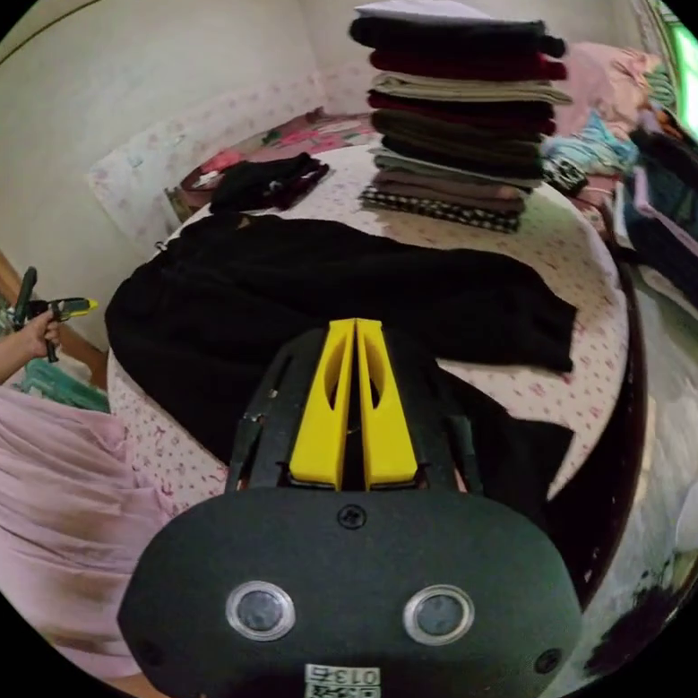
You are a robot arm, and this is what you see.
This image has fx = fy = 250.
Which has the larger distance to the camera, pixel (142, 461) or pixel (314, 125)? Pixel (314, 125), I'd say.
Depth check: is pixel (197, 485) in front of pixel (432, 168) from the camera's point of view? yes
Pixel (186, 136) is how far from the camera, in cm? Estimated at 129 centimeters.
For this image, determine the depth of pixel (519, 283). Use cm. Looks like 32 centimeters.
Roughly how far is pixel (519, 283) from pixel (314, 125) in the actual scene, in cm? About 269 centimeters apart.
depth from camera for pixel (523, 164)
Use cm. Its depth is about 31 centimeters.
